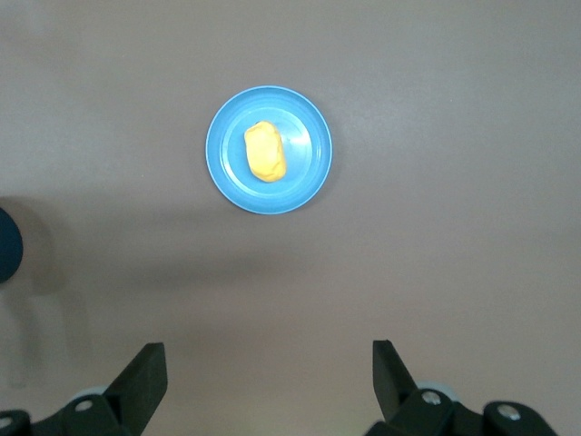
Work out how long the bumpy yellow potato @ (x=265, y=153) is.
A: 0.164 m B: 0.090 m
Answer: B: 0.090 m
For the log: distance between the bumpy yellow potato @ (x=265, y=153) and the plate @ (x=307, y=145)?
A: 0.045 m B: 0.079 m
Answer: B: 0.079 m
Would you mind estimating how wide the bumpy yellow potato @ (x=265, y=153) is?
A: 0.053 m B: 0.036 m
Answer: A: 0.053 m
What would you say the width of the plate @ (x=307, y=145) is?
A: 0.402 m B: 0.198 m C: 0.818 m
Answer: B: 0.198 m
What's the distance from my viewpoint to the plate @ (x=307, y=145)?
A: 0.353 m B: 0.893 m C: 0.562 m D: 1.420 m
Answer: C: 0.562 m
